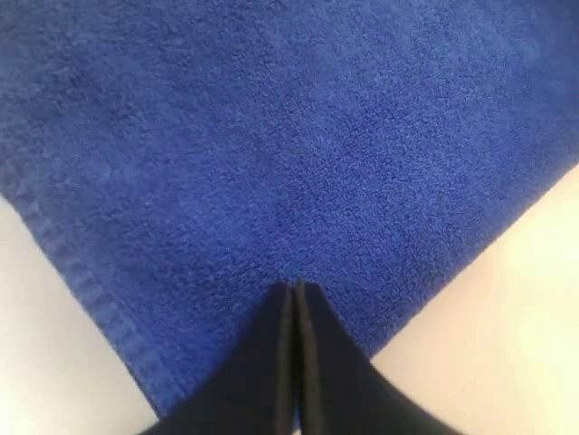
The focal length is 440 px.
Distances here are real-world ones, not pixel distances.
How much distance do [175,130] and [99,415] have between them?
3.23 inches

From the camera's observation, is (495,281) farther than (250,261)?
Yes

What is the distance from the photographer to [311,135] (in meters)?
0.135

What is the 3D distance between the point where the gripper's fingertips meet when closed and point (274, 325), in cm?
2.9

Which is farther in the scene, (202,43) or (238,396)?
(202,43)

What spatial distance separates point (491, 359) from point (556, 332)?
0.044m

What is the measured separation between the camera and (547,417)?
0.208m

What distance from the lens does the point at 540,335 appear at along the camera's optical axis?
0.677ft

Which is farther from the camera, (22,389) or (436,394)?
(436,394)

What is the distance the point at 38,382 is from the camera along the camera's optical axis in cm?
11.9

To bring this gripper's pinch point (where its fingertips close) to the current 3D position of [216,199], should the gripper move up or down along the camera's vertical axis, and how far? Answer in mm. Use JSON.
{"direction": "up", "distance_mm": 31}

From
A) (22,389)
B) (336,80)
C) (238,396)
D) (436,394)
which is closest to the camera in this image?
(238,396)

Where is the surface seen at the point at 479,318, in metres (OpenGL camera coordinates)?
(0.081, -0.051, -0.190)

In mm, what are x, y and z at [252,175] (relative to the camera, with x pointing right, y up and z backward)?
(-10, 6, -127)

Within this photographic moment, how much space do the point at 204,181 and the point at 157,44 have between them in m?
0.038

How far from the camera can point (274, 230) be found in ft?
0.420

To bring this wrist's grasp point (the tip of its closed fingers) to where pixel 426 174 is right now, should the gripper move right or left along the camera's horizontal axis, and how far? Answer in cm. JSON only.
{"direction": "right", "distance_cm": 4.5}

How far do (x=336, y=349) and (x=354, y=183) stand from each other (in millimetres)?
66

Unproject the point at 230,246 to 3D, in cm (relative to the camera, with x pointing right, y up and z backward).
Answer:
(-1.6, -1.3, -12.3)

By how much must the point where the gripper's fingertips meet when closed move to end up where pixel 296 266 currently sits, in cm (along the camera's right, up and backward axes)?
(0.1, 1.2, -1.0)

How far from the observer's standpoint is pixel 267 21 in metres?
0.132

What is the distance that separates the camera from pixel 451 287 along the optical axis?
0.182 m

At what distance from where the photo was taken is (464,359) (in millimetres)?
186

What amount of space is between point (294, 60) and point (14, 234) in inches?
3.57

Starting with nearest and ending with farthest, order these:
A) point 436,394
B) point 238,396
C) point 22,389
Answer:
point 238,396, point 22,389, point 436,394

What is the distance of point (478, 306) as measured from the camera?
0.189 metres
